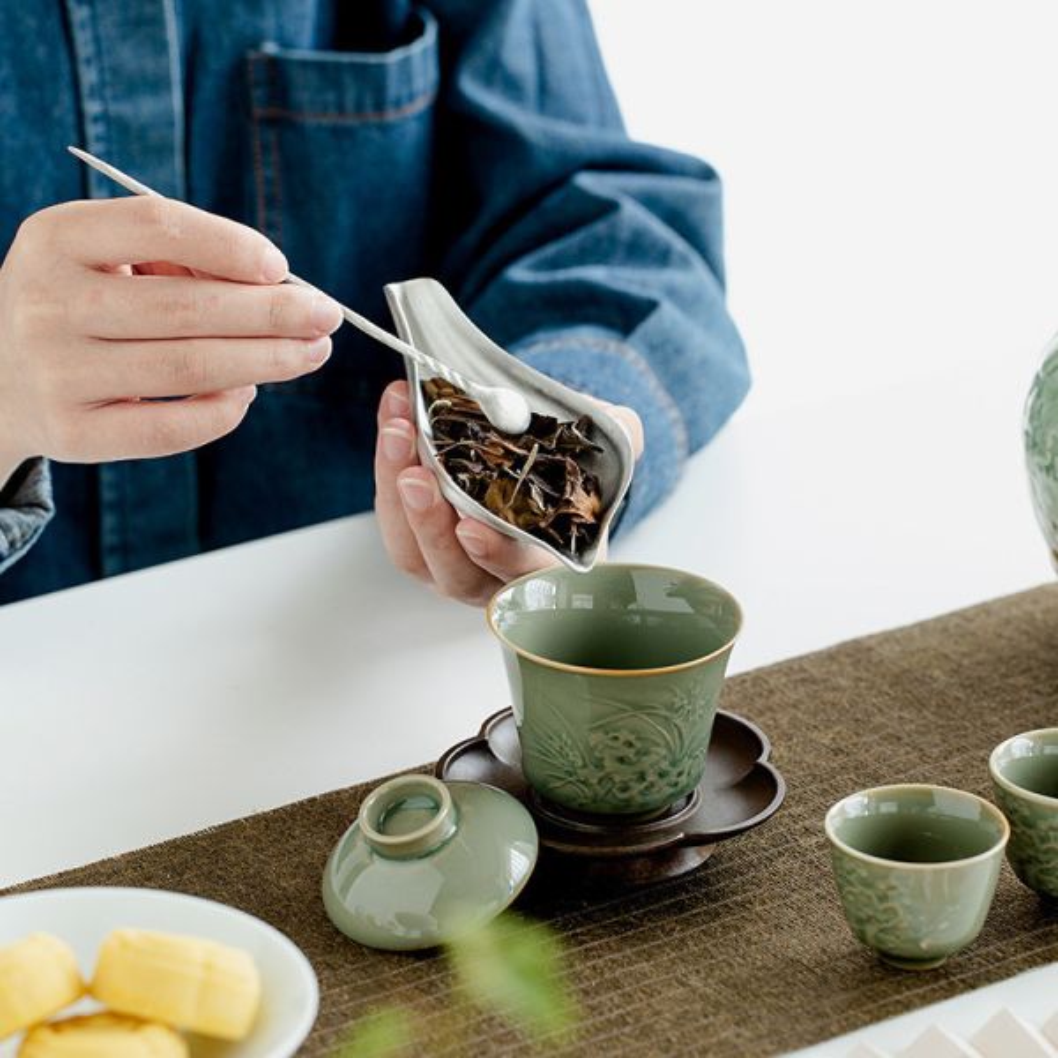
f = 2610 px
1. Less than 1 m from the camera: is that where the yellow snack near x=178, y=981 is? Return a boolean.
true
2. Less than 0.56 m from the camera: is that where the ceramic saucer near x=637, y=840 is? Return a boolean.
false
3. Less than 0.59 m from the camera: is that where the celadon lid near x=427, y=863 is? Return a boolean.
false
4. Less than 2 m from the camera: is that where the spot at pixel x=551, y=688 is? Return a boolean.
true
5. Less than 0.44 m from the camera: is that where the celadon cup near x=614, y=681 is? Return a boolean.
false
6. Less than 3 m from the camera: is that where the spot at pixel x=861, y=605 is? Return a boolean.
true
